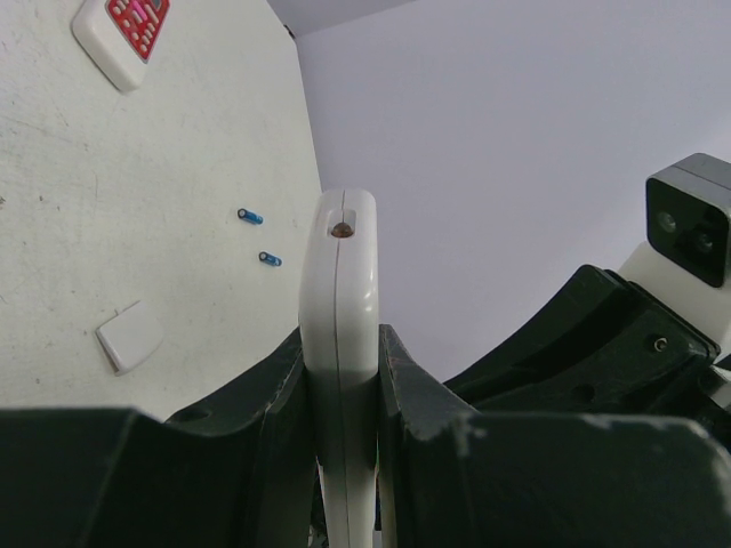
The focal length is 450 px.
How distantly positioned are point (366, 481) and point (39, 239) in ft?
0.749

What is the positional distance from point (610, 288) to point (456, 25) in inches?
31.02

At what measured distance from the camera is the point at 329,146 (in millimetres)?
869

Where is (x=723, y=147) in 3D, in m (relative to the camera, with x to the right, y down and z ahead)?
(0.579, -0.211, 0.712)

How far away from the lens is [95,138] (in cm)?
29.6

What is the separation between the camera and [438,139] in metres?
0.821

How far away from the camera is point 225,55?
52.3 centimetres

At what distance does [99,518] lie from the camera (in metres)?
0.029

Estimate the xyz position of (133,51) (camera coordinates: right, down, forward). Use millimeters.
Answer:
(-168, -166, 324)

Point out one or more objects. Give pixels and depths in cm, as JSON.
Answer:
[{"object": "white remote control", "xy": [339, 299], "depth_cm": 9.0}]

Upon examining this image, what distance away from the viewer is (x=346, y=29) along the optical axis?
0.868 metres

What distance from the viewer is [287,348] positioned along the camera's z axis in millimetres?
115

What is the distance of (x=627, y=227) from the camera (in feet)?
2.437

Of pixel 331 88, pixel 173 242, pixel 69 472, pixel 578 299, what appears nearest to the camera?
pixel 69 472

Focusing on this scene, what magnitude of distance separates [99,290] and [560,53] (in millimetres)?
815

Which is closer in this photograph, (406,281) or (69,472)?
(69,472)

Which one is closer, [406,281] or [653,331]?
[653,331]

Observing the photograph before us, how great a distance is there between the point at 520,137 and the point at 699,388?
70.1 cm
